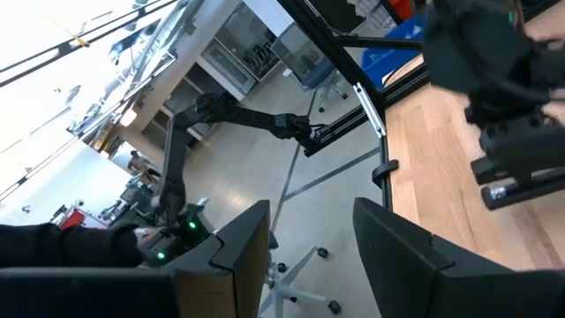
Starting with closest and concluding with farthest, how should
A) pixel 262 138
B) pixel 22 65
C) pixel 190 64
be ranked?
pixel 22 65 < pixel 262 138 < pixel 190 64

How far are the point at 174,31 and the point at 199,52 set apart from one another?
0.542 meters

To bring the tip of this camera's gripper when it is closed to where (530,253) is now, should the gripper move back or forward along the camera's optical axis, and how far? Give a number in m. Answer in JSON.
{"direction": "forward", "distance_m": 0.209}

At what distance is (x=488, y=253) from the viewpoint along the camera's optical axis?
0.350 meters

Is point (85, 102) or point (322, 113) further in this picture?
point (85, 102)

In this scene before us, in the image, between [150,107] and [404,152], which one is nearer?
[404,152]

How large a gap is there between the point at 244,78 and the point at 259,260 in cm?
574.3

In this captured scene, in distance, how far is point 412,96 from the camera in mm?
708

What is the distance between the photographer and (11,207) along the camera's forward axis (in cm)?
402.3

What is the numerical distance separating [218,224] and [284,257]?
1632 mm

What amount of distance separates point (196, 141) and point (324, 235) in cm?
501.6

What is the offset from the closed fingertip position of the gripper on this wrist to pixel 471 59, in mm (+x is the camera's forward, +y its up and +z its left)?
(115, 99, -139)

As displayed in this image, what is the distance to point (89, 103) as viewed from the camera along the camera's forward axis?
490.8 cm

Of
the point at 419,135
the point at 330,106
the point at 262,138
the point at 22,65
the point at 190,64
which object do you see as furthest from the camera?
the point at 190,64

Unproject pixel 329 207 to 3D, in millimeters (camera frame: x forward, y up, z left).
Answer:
(2140, -347, -347)

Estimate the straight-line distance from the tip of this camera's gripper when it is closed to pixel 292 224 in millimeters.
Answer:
2297

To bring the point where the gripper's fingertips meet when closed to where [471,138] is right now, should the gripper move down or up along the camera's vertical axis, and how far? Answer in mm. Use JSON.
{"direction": "up", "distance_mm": 57}

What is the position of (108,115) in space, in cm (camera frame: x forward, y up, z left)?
(503.4, 80.9, 311.9)

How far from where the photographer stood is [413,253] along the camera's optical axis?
65 millimetres

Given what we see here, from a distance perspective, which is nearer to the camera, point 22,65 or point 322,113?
point 22,65

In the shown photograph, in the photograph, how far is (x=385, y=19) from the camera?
2504 millimetres

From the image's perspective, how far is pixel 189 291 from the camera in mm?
38

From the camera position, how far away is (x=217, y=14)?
5.079 meters

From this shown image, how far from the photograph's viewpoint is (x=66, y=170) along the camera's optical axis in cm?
460.7

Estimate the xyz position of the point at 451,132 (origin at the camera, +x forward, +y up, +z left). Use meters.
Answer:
(0.530, 0.054, -0.315)

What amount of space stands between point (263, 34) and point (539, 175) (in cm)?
557.8

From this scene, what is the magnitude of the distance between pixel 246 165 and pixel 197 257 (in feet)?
14.072
